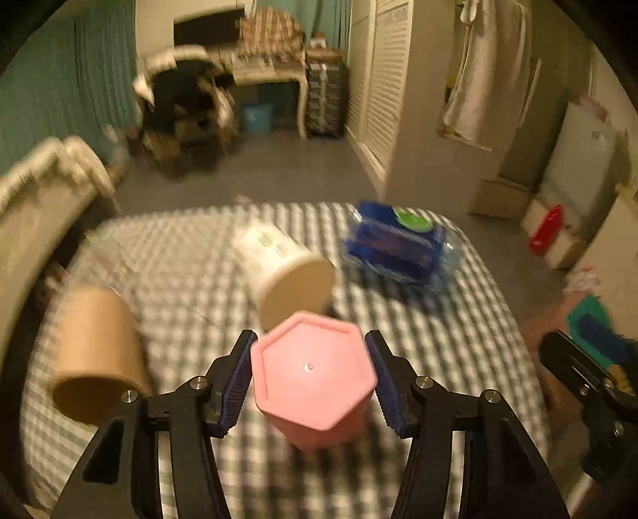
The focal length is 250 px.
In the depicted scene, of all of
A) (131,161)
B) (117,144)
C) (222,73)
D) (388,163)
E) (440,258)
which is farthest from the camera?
(131,161)

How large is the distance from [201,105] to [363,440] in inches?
71.35

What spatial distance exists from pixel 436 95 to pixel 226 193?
1231mm

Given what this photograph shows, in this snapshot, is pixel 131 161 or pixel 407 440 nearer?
pixel 407 440

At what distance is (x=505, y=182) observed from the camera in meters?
1.106

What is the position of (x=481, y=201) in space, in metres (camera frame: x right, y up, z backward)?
(1.082, 0.448, -1.219)

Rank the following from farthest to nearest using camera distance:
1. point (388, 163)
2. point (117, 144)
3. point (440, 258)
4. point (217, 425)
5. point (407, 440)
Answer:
point (117, 144)
point (388, 163)
point (440, 258)
point (407, 440)
point (217, 425)

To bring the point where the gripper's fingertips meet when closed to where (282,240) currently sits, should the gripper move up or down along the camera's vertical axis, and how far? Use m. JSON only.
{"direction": "up", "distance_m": 0.061}

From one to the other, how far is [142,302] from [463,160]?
4.646 feet

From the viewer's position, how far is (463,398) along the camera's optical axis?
0.065 m

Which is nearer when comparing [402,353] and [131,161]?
[402,353]

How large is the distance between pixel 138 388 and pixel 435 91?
1276mm

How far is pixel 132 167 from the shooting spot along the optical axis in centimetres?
172.3

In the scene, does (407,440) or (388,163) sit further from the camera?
(388,163)

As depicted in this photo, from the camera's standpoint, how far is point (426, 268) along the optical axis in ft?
0.652

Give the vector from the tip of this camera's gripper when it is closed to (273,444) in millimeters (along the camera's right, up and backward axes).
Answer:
(-25, -86, -11)

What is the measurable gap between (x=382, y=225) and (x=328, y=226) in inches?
4.01

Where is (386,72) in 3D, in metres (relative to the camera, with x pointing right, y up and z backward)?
(0.442, 1.158, -1.013)

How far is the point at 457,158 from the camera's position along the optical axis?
100.9 cm

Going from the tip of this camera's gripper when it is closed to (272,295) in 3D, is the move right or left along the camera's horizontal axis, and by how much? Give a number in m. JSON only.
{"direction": "left", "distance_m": 0.025}

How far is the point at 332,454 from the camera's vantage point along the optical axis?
0.138 meters

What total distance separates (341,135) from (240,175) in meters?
1.155

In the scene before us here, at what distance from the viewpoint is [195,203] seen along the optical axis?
125.6 cm

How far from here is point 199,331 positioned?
0.199 meters

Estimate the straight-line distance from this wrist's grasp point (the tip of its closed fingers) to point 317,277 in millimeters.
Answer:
61

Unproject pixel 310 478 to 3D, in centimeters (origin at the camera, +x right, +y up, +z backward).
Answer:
(0.0, -14.1, -12.5)

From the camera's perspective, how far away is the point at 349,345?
0.087 metres
